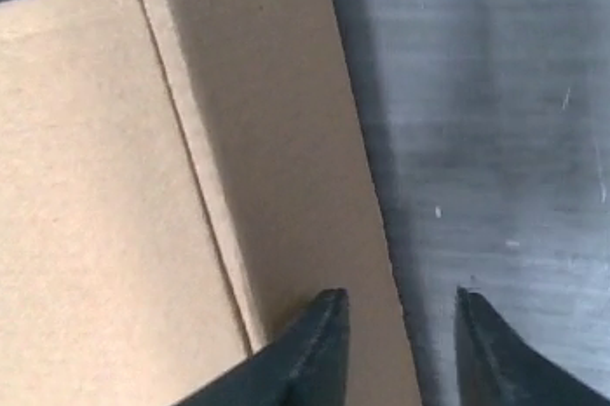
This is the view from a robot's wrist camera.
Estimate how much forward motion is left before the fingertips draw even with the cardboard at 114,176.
roughly 0.3 in
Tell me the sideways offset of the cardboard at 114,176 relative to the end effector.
2.1 in to the left
